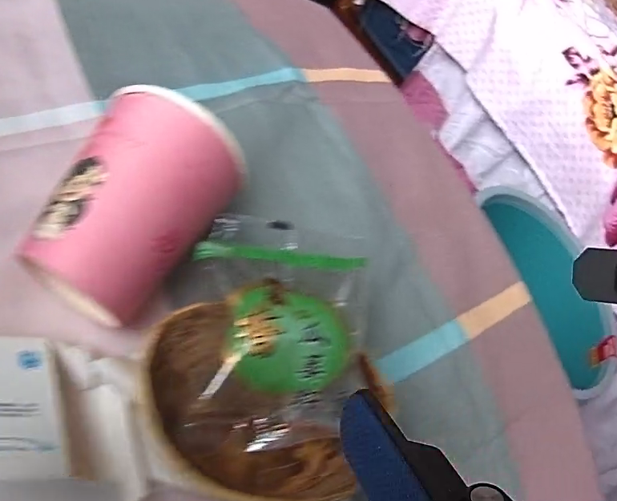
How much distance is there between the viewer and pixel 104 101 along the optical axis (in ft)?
0.886

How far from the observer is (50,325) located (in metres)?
0.189

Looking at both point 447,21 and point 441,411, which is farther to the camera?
point 447,21

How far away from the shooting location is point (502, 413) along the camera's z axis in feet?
0.873

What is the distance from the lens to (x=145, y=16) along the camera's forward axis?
0.331 meters

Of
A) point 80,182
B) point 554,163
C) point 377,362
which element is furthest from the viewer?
point 554,163

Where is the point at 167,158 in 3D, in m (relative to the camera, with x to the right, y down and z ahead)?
(-0.053, -0.036, 0.180)

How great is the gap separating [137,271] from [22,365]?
0.185 ft

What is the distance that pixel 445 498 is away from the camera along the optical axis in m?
0.079

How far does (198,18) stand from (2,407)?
1.057ft

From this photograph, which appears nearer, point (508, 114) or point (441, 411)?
point (441, 411)

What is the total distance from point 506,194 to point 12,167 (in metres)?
0.460

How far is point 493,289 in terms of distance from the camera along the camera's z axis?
31.6 centimetres

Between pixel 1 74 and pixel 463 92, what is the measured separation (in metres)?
0.618

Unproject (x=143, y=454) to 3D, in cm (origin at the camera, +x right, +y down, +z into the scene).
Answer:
(-6.2, 8.1, 17.6)

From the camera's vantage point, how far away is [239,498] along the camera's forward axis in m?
0.153

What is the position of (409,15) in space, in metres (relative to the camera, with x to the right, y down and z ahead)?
(0.184, -0.368, 0.722)

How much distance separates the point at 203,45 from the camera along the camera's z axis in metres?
0.335

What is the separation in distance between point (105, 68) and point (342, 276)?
0.204 m

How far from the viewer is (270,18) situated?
1.284 feet

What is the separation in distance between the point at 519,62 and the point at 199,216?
57.4 cm

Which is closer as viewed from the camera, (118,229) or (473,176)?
(118,229)

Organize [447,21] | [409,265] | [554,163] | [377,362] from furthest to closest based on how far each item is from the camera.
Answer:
1. [447,21]
2. [554,163]
3. [409,265]
4. [377,362]
